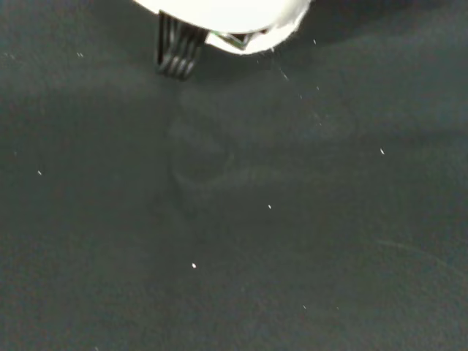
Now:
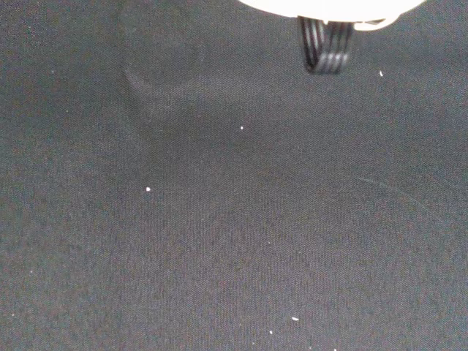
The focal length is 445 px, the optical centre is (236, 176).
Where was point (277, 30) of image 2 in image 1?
[290, 128]
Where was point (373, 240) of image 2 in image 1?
[402, 299]
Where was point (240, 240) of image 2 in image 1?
[278, 308]
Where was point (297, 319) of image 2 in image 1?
out of view
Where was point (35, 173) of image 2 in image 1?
[102, 262]
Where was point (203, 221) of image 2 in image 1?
[244, 293]
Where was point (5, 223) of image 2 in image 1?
[77, 307]
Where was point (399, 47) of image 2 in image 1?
[393, 130]
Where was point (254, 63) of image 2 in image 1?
[274, 154]
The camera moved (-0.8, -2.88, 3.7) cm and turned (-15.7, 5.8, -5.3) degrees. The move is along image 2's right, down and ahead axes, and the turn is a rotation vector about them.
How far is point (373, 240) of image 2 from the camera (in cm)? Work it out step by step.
In image 1: (402, 299)
Lens distortion: small
Without the rotation = (402, 299) rotated by (15.7, -5.8, 5.3) degrees = (341, 184)
Shift in y = 184 - 240 = -56 px
Pixels from centre = 184 - 176 = 8 px
Depth = (focal length · move down - pixels from centre · move ahead) / shift = (445 · (-2.88) - 8 · 3.7) / (-56) = (-1281.6 - 29.6) / (-56) = -1311.2 / (-56) = 23.4 cm
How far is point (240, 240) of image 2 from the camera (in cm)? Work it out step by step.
In image 1: (278, 308)
Lens distortion: small
Without the rotation = (278, 308) rotated by (15.7, -5.8, 5.3) degrees = (226, 183)
Shift in y = 183 - 240 = -57 px
Pixels from centre = 183 - 176 = 7 px
Depth = (focal length · move down - pixels from centre · move ahead) / shift = (445 · (-2.88) - 7 · 3.7) / (-57) = (-1281.6 - 25.9) / (-57) = -1307.5 / (-57) = 22.9 cm
